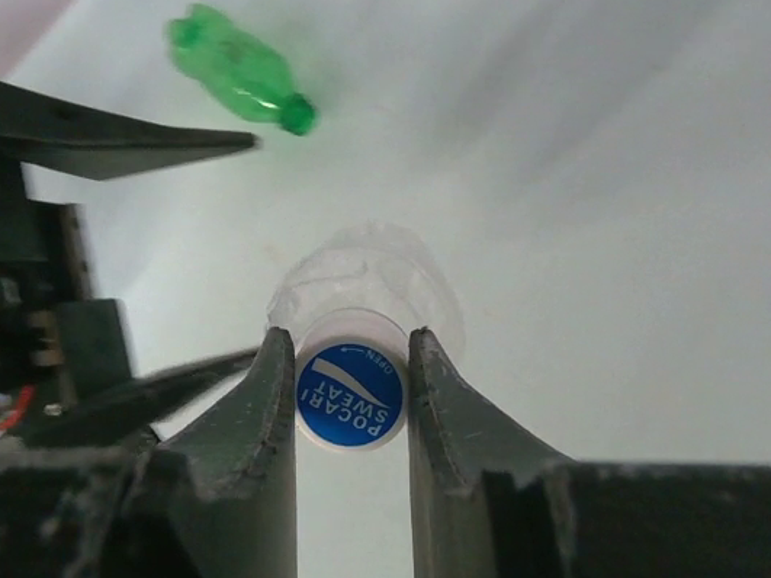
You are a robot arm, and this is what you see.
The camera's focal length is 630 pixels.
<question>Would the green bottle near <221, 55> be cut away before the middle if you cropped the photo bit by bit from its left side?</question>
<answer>Yes</answer>
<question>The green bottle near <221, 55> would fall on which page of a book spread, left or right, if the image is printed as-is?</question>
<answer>Left</answer>
